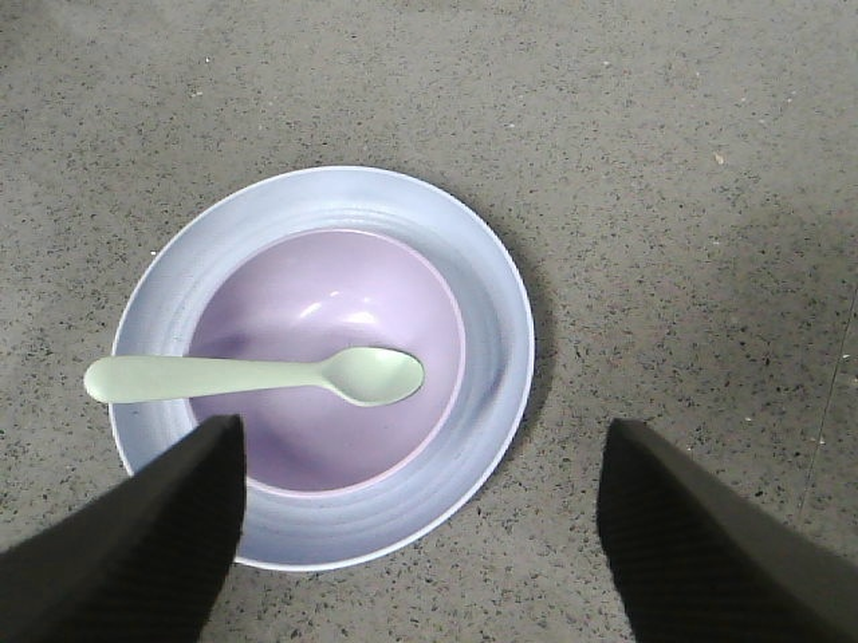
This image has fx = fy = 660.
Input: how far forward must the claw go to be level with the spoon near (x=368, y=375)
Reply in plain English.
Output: Counting only the direction the gripper points, the spoon near (x=368, y=375) is ahead of the jaw tips by 202 mm.
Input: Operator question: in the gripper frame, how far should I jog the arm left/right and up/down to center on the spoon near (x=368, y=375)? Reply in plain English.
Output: The sideways and vertical offset from the gripper's axis to the spoon near (x=368, y=375) is 28 mm left and 88 mm down.
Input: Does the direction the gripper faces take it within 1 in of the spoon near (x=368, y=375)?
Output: no
